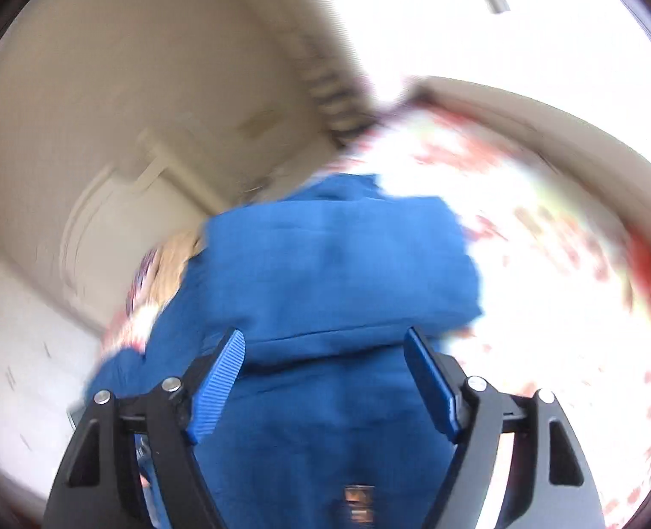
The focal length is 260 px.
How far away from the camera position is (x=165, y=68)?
0.672 metres

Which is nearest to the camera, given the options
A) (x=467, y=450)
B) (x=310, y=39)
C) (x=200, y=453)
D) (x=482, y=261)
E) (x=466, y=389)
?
(x=467, y=450)

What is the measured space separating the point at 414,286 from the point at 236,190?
1.111 m

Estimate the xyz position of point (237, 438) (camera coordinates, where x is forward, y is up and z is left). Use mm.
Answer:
(174, -143, 73)

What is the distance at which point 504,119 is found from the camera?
20.1 centimetres

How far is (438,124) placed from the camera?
26.5 centimetres

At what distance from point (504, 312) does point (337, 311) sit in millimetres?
107

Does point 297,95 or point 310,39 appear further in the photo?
point 297,95

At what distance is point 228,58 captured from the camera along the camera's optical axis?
2.377 feet

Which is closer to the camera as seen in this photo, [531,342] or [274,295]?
[531,342]

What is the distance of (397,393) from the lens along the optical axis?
0.412ft

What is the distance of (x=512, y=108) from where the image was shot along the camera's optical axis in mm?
187

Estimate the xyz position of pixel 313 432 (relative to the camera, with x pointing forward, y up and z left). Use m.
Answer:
(0.144, -0.107, 0.007)

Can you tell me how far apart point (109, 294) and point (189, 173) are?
1.076m

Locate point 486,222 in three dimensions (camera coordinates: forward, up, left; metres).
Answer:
(0.171, 0.031, -0.122)

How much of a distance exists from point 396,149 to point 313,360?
0.255m

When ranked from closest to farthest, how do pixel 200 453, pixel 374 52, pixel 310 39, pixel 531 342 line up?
pixel 531 342
pixel 200 453
pixel 374 52
pixel 310 39

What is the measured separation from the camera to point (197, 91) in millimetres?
781

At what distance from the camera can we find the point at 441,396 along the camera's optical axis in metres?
0.069

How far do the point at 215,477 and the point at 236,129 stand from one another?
3.608 ft

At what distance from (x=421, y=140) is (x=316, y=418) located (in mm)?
299

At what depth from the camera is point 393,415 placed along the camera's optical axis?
0.121m

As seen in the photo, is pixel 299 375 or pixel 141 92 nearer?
pixel 299 375
